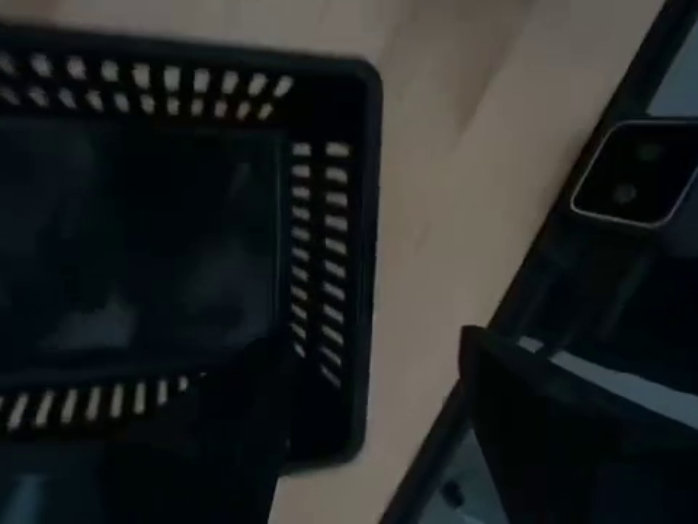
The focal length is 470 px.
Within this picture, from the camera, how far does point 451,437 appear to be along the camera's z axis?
236mm

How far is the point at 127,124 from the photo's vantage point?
154 millimetres

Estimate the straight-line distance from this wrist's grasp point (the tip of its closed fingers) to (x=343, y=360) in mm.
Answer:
49

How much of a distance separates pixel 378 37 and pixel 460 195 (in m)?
0.073

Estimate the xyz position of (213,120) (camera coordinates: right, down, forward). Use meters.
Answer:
(-0.046, -0.048, 0.160)

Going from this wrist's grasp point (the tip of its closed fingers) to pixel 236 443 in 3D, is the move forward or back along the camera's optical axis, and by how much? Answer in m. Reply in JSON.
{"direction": "back", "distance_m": 0.046}

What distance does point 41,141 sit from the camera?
146 millimetres

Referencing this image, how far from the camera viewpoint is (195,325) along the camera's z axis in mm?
177

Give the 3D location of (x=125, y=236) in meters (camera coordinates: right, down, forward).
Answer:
(-0.078, -0.009, 0.162)

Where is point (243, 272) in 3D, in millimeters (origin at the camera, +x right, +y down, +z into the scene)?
(-40, 4, 179)

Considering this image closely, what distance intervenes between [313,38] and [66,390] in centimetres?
15.4

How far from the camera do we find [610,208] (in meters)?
0.193

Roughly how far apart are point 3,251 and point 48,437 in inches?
2.41

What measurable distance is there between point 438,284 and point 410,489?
108 millimetres

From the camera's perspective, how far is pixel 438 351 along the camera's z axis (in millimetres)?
223

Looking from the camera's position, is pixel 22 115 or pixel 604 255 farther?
pixel 604 255

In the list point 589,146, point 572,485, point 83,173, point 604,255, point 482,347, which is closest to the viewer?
point 572,485

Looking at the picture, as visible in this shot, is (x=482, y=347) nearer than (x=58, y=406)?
Yes

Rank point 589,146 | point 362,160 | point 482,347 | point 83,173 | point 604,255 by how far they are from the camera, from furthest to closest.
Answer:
point 589,146 > point 604,255 > point 83,173 > point 362,160 > point 482,347

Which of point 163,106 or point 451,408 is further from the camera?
point 451,408

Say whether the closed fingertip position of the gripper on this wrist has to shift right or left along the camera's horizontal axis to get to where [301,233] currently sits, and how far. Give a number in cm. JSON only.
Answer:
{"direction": "left", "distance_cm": 2.6}

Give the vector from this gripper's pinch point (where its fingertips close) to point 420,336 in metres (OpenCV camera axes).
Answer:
(0.025, 0.014, 0.108)

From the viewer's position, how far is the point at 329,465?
6.26 inches

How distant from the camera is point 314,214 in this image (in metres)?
0.160

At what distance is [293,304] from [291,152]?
0.059 metres

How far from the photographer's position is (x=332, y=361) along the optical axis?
0.531 ft

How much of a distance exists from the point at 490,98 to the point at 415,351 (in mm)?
116
